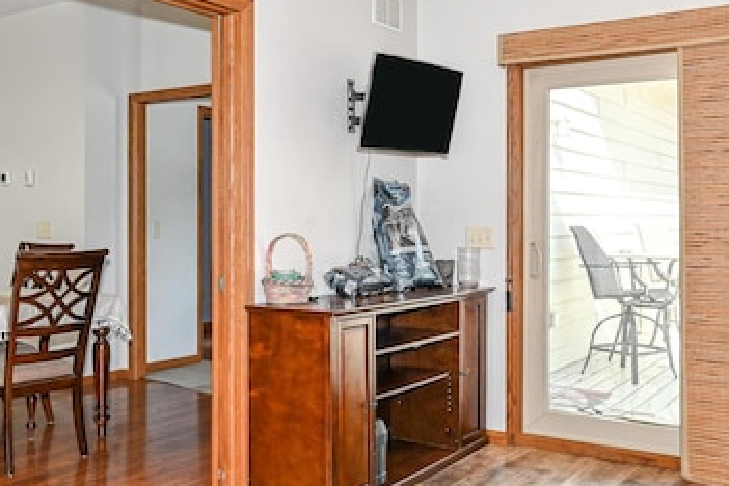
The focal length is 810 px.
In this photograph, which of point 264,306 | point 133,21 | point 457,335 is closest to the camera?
point 264,306

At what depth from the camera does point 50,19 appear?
223 inches

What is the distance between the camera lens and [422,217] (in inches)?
188

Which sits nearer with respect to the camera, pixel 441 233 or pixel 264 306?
pixel 264 306

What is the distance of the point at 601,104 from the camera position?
4.38 meters

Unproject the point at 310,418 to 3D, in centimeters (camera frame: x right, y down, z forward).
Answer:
(-22, 71, 329)

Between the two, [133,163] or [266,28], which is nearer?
[266,28]

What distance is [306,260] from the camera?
12.5 ft

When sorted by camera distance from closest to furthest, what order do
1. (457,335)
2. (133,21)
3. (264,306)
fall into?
1. (264,306)
2. (457,335)
3. (133,21)

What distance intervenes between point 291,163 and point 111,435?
197 cm

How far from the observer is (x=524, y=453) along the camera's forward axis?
437 centimetres

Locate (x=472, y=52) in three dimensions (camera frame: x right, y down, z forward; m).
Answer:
(0.61, -1.08, 4.58)

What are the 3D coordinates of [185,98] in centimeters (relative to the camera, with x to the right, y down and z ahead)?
(-128, -104, 575)

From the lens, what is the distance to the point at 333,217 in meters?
4.05

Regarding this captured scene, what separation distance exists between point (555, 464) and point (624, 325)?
2.71 ft

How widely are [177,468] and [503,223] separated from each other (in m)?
2.14

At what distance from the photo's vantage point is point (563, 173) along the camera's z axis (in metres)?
4.51

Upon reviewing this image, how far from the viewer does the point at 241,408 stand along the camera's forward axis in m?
3.48

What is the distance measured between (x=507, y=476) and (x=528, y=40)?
225 centimetres

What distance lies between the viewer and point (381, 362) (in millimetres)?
4287

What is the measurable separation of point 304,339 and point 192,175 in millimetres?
3575

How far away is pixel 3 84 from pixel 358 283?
3707 millimetres
